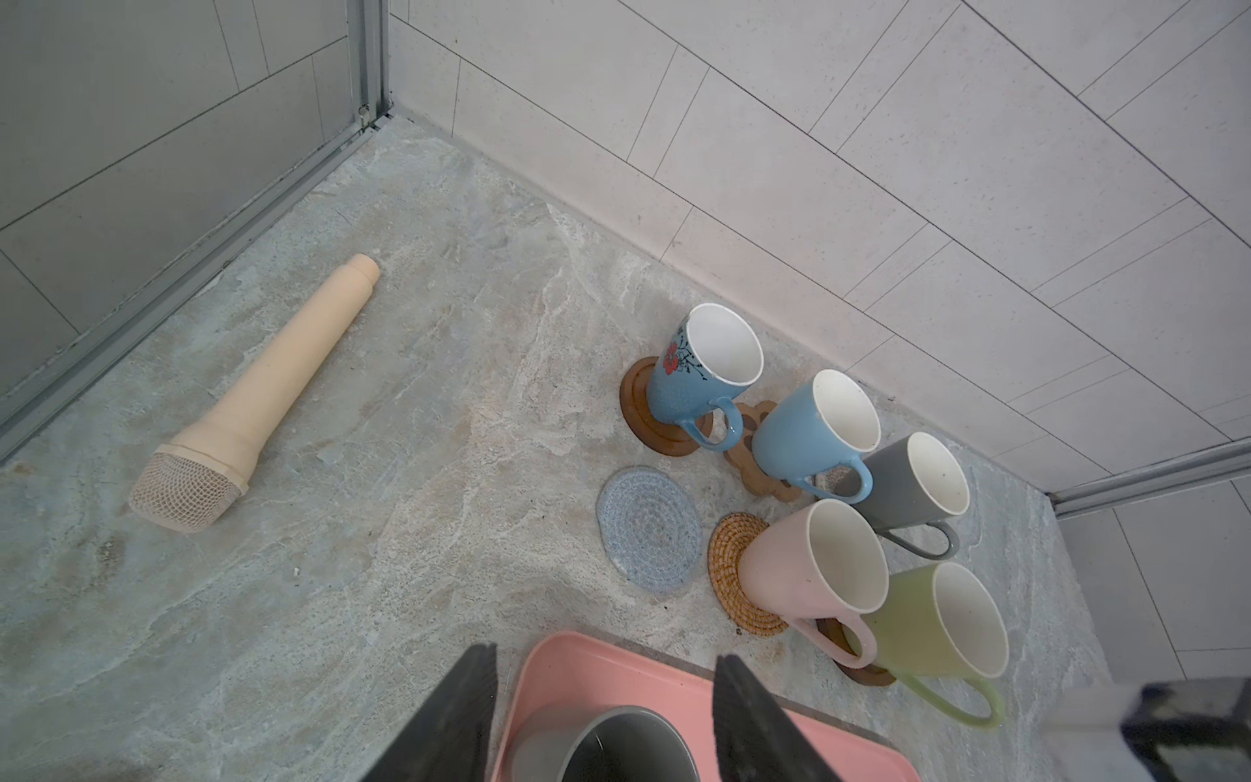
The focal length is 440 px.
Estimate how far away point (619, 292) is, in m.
0.53
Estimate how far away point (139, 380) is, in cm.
30.5
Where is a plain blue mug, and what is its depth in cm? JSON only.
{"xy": [805, 434], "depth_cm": 42.0}
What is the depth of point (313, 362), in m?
0.33
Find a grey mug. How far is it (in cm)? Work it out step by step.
Position in the image: (900, 487)
Edge pixels: (902, 528), (932, 436)
Span in pixels = √((932 − 902)² + (528 − 436)²) = 97 px
Actual span ≈ 9.6 cm
Distance from the camera = focal length × actual span ÷ span in pixels = 440 × 9.6 ÷ 97 = 43.5 cm
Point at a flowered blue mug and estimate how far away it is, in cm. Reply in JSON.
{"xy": [698, 378], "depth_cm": 37.7}
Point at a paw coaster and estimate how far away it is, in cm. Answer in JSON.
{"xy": [747, 463], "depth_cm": 48.4}
